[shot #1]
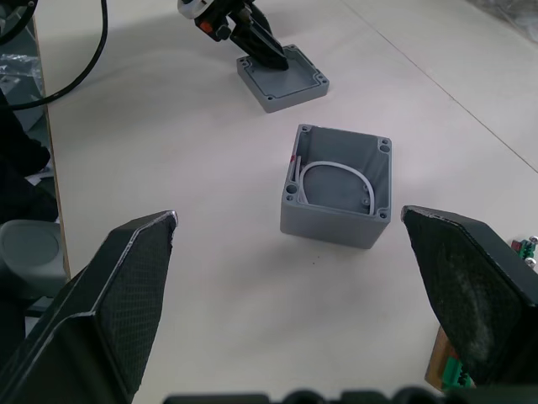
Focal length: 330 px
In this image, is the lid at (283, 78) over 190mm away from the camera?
Yes.
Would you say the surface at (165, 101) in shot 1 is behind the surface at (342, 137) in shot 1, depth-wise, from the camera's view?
Yes.
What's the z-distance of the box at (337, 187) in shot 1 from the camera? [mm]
267
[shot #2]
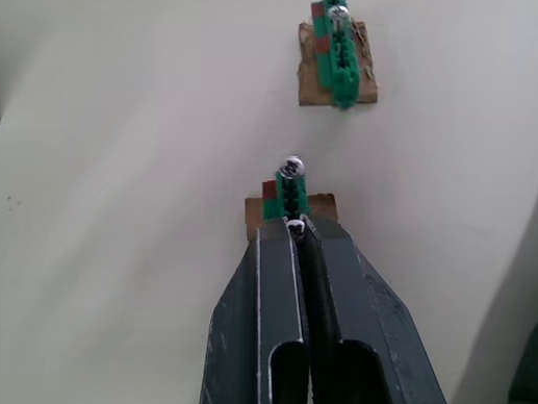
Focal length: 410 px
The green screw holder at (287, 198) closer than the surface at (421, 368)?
No.
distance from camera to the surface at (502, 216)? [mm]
114
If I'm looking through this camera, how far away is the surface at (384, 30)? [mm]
150
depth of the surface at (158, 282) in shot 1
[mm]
84
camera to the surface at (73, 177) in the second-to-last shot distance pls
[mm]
287
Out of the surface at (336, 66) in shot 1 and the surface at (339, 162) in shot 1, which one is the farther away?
surface at (336, 66) in shot 1
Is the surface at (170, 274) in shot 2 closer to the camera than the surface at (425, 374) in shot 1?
Yes.
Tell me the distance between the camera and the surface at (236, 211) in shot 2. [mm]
122
